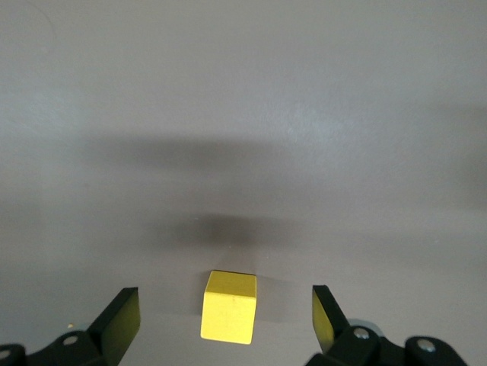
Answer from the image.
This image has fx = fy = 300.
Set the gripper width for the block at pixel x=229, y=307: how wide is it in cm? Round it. 5 cm
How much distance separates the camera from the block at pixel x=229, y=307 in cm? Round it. Its depth is about 28 cm.
